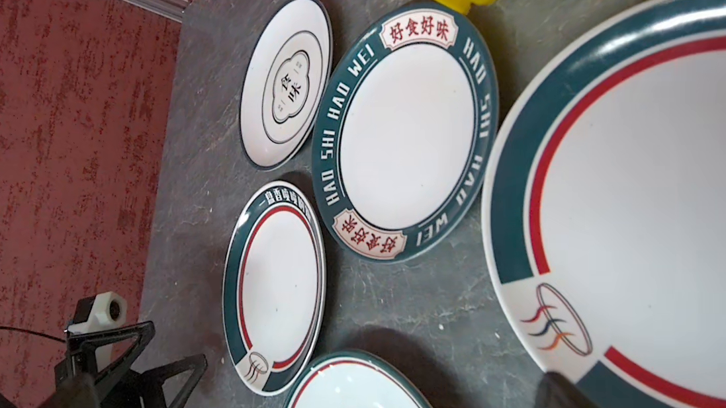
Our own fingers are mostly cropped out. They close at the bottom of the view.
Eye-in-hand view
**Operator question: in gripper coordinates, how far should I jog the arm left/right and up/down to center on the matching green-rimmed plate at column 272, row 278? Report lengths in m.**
It's 0.030 m to the left and 0.218 m down in the gripper's frame.

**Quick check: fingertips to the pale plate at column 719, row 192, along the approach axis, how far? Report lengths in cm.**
Approximately 9.1 cm.

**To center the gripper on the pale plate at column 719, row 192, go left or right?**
Right, as far as I can tell.

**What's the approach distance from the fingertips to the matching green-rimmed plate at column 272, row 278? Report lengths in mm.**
I'd say 280 mm.

